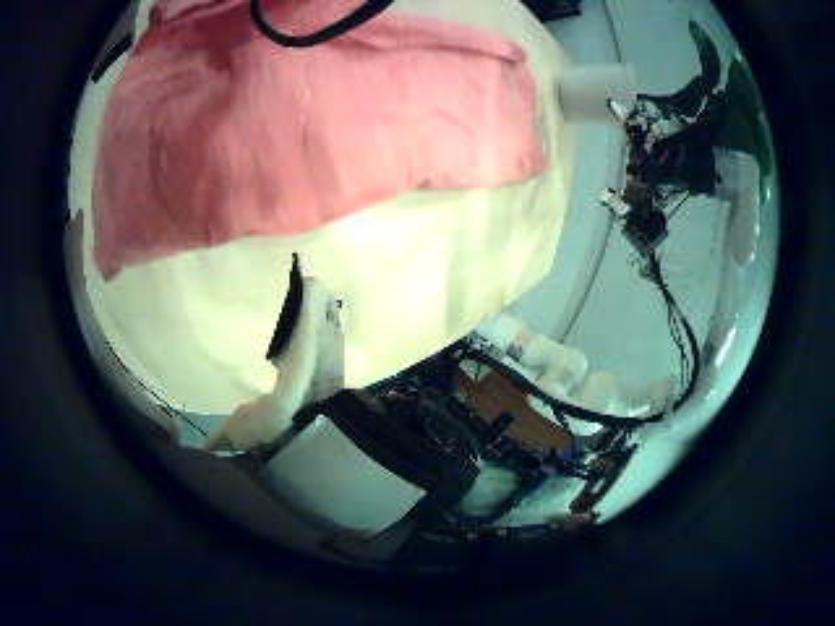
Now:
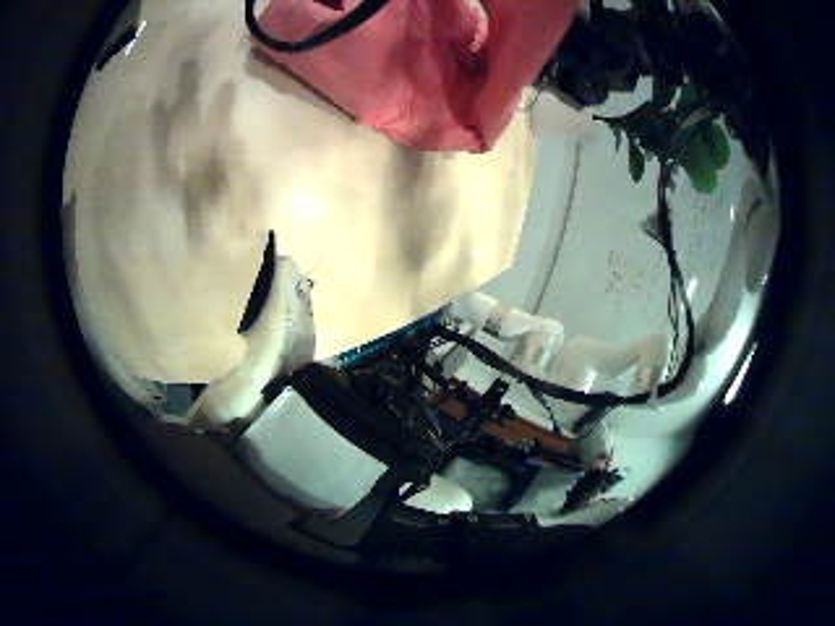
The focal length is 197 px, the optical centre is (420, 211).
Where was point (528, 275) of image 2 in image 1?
[573, 269]
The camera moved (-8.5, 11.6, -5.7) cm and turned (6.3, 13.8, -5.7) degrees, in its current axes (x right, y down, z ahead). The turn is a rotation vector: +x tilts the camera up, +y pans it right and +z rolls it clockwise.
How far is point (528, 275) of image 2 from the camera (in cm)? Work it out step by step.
Same point in image 1: (573, 269)
Lens distortion: too large to triangulate
Depth by eye ~ 113.5 cm
